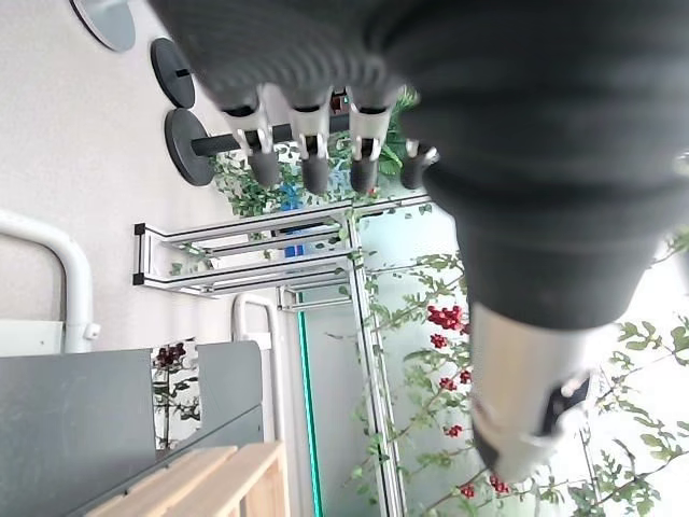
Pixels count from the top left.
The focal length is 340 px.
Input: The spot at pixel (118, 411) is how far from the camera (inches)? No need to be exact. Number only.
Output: 13
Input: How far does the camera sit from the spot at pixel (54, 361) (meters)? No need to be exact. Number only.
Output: 0.27
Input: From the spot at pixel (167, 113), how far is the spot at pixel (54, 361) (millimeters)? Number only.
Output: 1186
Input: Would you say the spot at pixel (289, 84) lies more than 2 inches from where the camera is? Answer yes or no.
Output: yes
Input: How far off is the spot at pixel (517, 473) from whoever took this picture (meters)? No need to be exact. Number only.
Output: 0.10
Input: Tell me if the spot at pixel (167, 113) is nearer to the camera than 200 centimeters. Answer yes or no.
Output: yes
